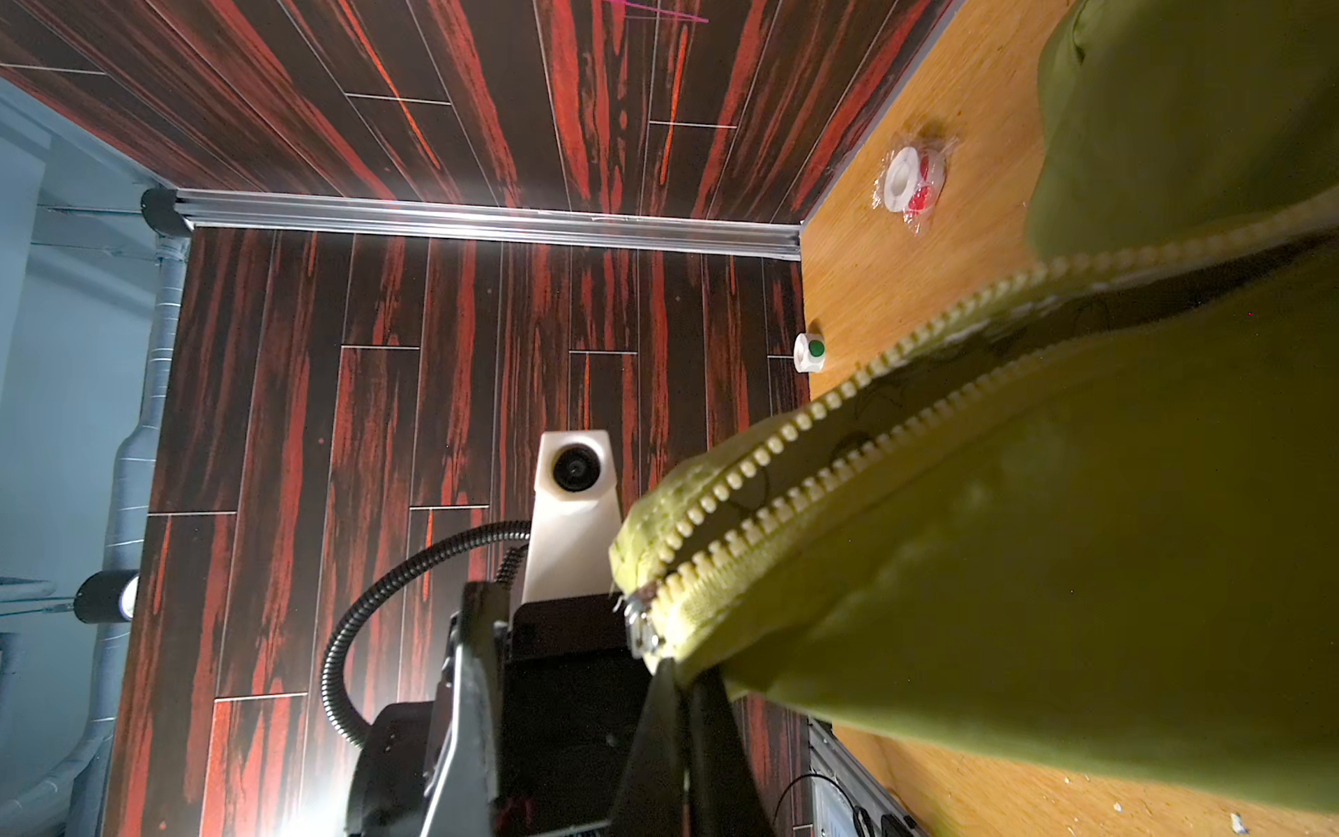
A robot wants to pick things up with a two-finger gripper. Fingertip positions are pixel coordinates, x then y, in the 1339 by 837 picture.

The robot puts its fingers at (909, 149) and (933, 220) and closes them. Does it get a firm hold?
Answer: Yes

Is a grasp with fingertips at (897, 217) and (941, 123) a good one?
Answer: Yes

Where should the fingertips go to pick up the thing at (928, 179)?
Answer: [[899, 221], [951, 138]]

